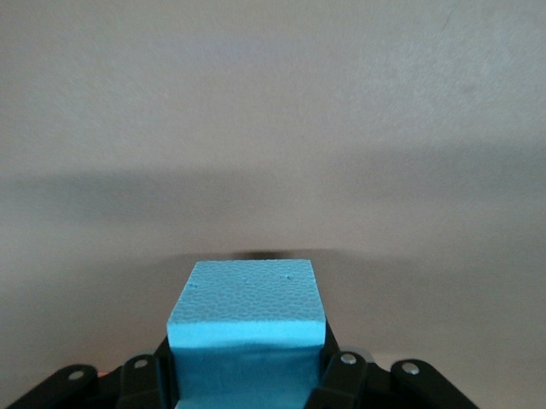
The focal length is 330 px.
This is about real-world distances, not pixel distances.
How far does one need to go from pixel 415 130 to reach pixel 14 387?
1.033 ft

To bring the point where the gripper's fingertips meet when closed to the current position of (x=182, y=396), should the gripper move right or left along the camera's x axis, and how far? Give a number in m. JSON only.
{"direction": "left", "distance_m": 0.024}

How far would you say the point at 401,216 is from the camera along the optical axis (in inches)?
7.65

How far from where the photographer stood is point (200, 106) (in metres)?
0.185

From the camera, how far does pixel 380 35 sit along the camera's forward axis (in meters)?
0.174

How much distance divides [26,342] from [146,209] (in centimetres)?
13.1

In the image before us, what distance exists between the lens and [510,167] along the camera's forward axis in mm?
186

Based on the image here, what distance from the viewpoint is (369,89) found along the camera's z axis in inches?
7.09

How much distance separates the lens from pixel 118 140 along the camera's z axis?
0.626 ft

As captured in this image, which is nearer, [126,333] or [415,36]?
[415,36]

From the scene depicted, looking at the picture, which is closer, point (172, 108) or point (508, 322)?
point (172, 108)

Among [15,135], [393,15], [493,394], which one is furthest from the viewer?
[493,394]

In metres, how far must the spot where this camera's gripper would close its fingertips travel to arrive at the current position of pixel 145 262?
0.086

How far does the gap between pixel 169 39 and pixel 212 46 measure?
0.077 feet

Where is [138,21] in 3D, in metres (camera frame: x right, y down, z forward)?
(-0.074, -0.100, 0.177)

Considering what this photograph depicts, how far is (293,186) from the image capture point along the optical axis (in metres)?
0.192

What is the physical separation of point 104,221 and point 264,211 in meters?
0.099

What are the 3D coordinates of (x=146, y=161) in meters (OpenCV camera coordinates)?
(-0.075, -0.026, 0.193)

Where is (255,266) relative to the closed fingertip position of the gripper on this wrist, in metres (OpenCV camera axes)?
(0.001, -0.030, 0.000)

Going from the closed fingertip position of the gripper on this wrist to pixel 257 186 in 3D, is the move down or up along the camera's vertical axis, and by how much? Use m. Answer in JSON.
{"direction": "up", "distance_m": 0.071}

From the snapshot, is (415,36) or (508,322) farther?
(508,322)

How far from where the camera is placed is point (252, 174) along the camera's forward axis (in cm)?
19.2

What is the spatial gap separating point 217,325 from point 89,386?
4.3cm

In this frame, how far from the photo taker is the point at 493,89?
7.00 inches

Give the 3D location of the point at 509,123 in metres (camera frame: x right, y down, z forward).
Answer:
(0.130, -0.046, 0.181)

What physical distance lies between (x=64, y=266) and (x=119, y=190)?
0.212ft

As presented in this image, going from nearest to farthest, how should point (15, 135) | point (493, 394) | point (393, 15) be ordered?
point (393, 15) < point (15, 135) < point (493, 394)
